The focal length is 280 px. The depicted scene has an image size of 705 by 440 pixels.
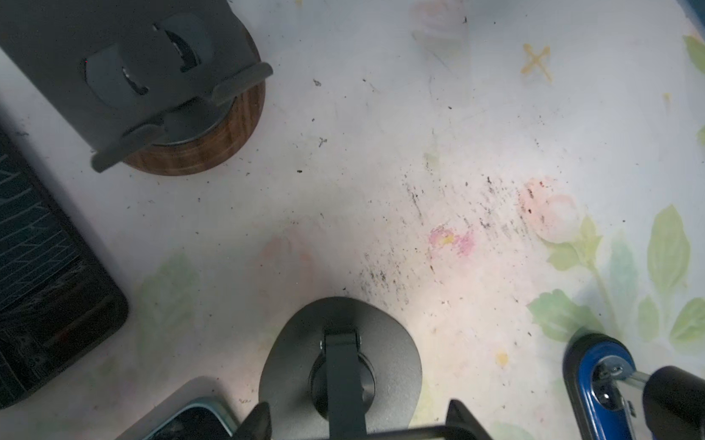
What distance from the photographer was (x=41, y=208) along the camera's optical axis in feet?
0.460

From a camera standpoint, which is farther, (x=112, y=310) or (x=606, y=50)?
(x=606, y=50)

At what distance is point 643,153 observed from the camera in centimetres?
18.9

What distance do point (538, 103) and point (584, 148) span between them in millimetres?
41

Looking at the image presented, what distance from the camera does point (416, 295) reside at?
0.519ft

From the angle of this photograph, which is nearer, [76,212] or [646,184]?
[76,212]

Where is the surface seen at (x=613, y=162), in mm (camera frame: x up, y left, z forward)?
(34, -168, 185)

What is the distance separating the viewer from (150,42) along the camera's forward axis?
4.17 inches

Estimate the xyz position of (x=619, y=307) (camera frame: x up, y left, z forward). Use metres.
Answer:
(-0.051, -0.167, 0.171)

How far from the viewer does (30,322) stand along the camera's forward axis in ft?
0.434

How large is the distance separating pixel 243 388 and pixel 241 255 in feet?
0.210

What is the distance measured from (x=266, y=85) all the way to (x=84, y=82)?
0.083m

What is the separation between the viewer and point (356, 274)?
0.156 metres

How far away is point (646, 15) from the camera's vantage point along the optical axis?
8.05 inches

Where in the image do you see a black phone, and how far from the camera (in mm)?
(18, 257), 136 mm

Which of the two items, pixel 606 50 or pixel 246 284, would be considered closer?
pixel 246 284

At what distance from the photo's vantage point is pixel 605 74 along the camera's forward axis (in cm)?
19.4

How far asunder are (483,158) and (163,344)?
20.2 centimetres
